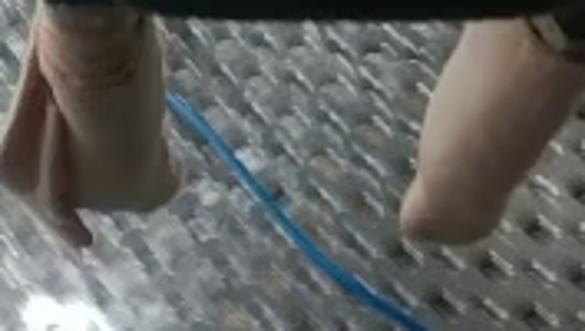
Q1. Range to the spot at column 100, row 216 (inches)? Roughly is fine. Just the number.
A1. 14

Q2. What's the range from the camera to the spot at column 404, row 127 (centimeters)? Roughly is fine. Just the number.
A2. 35

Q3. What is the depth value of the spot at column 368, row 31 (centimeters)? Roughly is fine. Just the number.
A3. 36

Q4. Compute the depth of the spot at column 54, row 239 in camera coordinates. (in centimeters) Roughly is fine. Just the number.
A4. 35

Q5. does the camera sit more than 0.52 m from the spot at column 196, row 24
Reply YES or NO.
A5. NO

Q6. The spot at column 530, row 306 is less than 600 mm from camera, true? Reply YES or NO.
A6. YES

